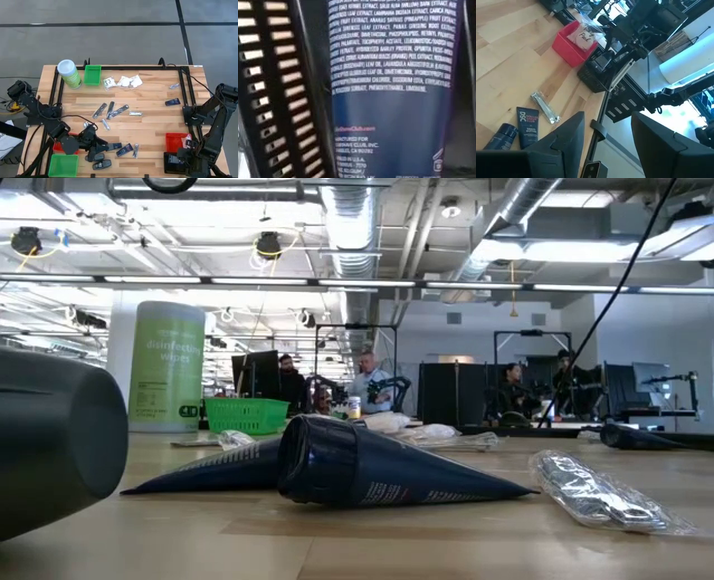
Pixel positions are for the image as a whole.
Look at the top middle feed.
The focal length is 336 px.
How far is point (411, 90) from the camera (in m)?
0.09
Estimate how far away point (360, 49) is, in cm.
8.9
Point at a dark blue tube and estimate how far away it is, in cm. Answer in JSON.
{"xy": [391, 83], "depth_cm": 8.8}
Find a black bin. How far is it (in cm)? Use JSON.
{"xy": [267, 103], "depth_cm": 15.2}
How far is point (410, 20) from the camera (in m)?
0.09
